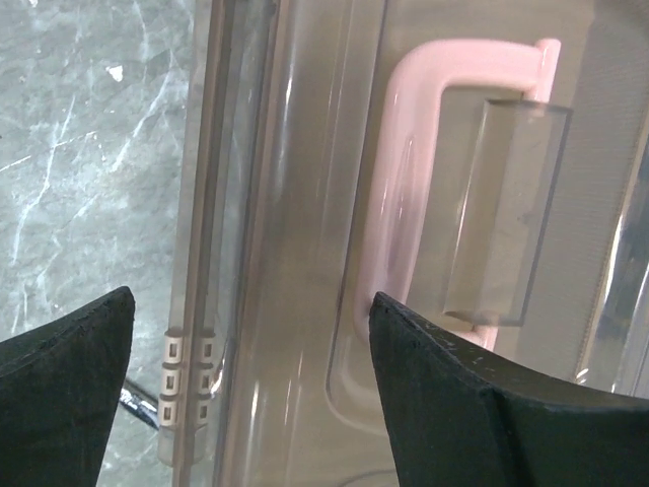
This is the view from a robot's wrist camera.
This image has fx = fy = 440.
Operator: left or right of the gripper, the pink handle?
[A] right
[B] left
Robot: [A]
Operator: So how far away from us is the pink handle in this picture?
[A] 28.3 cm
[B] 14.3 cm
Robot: [B]
